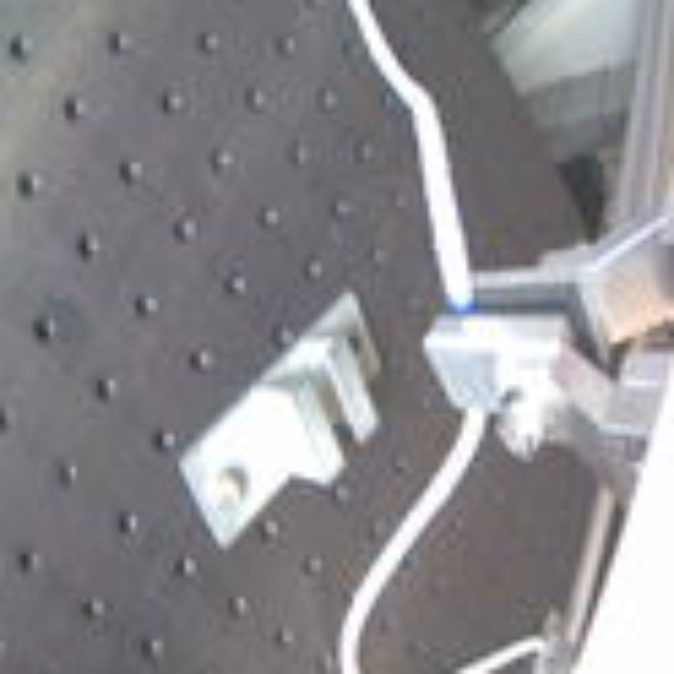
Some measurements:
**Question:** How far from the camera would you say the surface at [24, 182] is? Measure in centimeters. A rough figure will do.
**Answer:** approx. 17 centimeters

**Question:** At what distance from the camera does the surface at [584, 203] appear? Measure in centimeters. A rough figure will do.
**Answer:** approx. 100 centimeters

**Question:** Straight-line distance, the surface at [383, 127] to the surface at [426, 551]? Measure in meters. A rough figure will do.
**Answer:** approx. 0.15 meters

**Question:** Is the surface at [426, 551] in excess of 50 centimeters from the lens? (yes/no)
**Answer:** no

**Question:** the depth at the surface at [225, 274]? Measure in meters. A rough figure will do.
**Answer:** approx. 0.21 meters

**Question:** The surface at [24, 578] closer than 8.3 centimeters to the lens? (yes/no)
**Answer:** no

